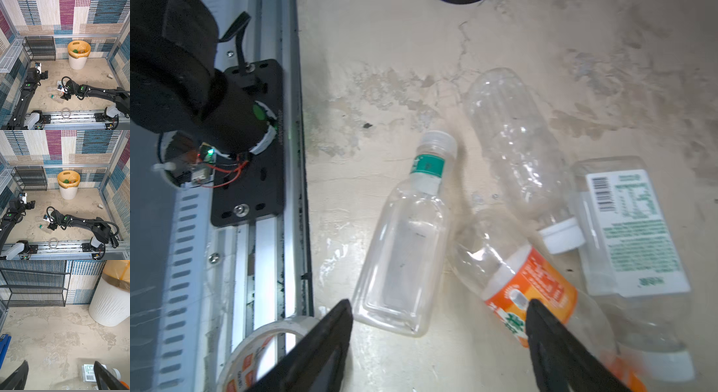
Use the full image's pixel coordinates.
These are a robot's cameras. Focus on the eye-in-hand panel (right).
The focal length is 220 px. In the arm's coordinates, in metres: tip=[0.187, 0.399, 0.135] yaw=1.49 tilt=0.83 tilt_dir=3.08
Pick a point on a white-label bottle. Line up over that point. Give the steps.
White-label bottle: pixel (632, 234)
Going straight down, the gripper lands at: (440, 300)
Error right in the picture ≈ 0.155 m
Error up in the picture ≈ 0.047 m
Picture right, in the arm's axes = (cos(yaw), sin(yaw)) = (cos(1.49), sin(1.49)) = (0.081, 0.997)
Picture up, in the arm's axes = (-sin(yaw), cos(yaw)) = (-0.997, 0.081)
Move = error right × picture right + error up × picture up = 0.155 × (0.081, 0.997) + 0.047 × (-0.997, 0.081) = (-0.034, 0.158) m
New position = tip + move = (0.187, 0.399) + (-0.034, 0.158) = (0.153, 0.557) m
Length of the move = √((-0.034)² + 0.158²) = 0.162 m
Already lined up (within 0.02 m)? 0.162 ≥ 0.02, so no
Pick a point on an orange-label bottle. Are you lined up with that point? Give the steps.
Orange-label bottle: pixel (534, 285)
Going straight down, the gripper lands at: (440, 300)
Error right in the picture ≈ 0.064 m
Error up in the picture ≈ 0.012 m
Picture right, in the arm's axes = (cos(yaw), sin(yaw)) = (cos(1.49), sin(1.49)) = (0.081, 0.997)
Picture up, in the arm's axes = (-sin(yaw), cos(yaw)) = (-0.997, 0.081)
Move = error right × picture right + error up × picture up = 0.064 × (0.081, 0.997) + 0.012 × (-0.997, 0.081) = (-0.007, 0.065) m
New position = tip + move = (0.187, 0.399) + (-0.007, 0.065) = (0.180, 0.464) m
Length of the move = √((-0.007)² + 0.065²) = 0.065 m
Lined up (within 0.02 m)? 0.065 ≥ 0.02, so no
